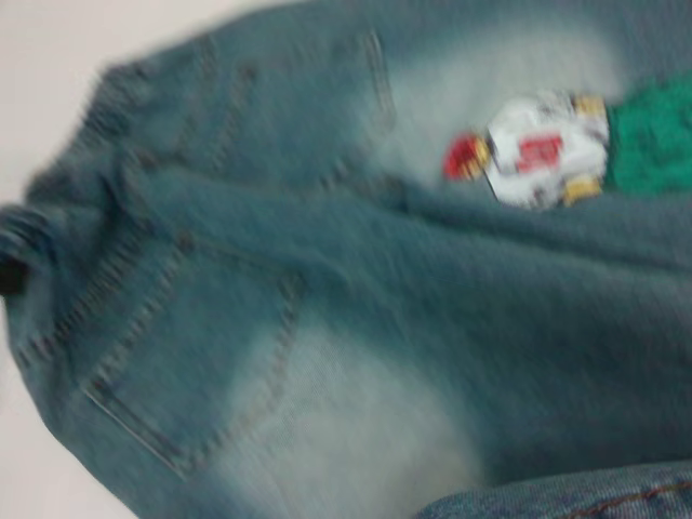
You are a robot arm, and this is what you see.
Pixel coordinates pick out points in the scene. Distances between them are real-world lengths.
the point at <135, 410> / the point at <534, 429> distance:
225mm
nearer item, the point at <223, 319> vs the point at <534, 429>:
the point at <534, 429>
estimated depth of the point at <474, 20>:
369mm
